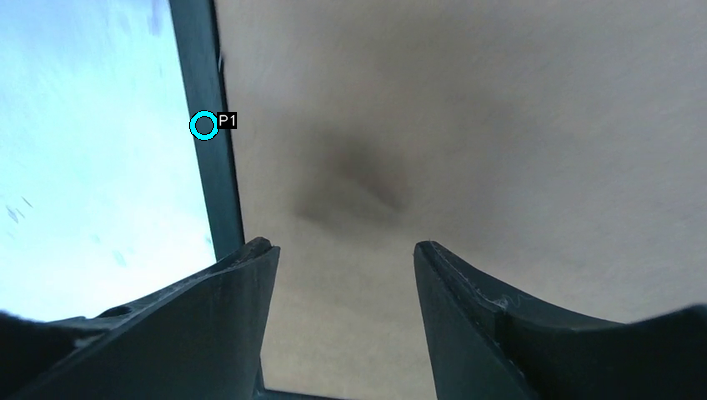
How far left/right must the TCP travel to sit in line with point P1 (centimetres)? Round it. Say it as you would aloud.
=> left by six centimetres
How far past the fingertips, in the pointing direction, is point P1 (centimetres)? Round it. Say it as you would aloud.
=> five centimetres
